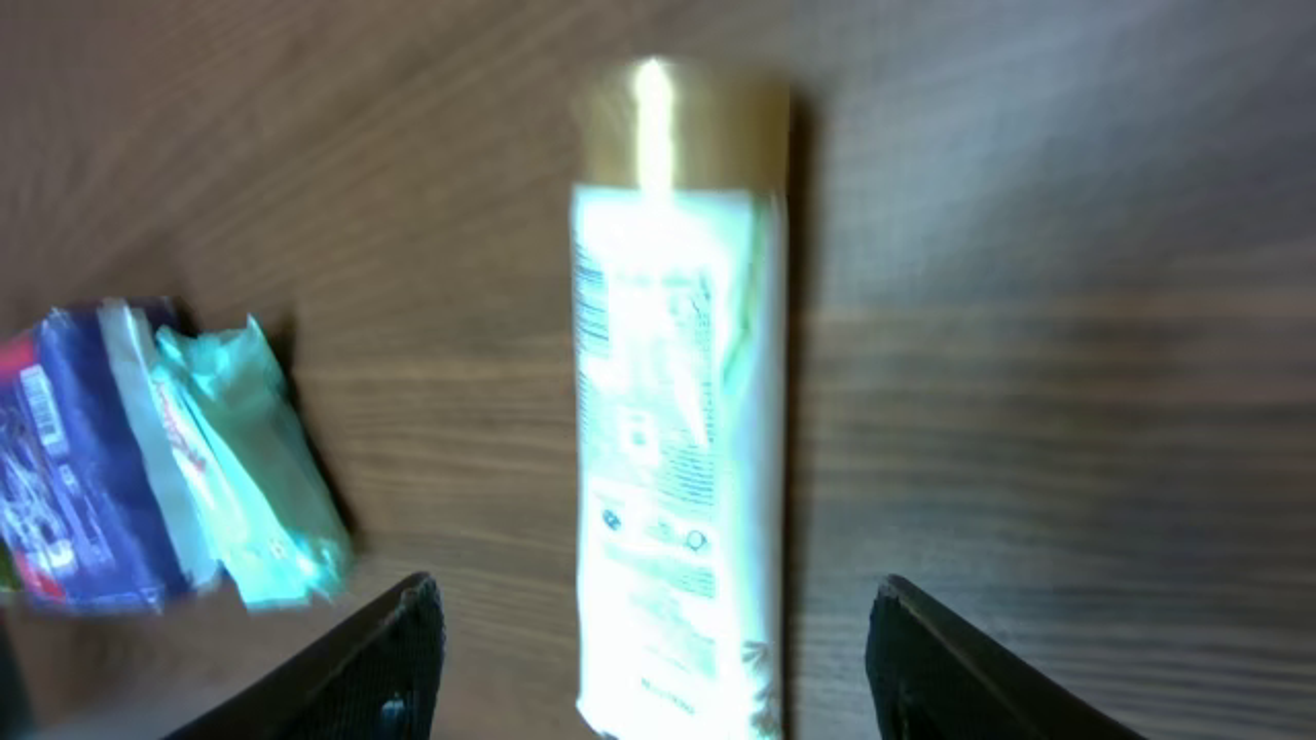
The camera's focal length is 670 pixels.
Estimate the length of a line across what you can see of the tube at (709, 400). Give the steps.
True size ≈ 5.1 cm
Edges: (578, 399), (782, 401)
Size in the image = √((782 - 578)² + (401 - 399)²) = 204 px
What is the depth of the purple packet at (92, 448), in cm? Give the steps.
True size ≈ 13.1 cm
Edges: (69, 311), (119, 609)
Size in the image = √((119 - 69)² + (609 - 311)²) = 302 px
Distance = focal length · true size / size in the image = 670 · 13.1 / 302 = 29.1 cm
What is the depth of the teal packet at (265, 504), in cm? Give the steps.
True size ≈ 11.7 cm
Edges: (197, 338), (305, 603)
Size in the image = √((305 - 197)² + (603 - 338)²) = 286 px
Distance = focal length · true size / size in the image = 670 · 11.7 / 286 = 27.4 cm
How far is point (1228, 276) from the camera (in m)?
0.131
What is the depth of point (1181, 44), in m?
0.128
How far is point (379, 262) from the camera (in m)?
0.243
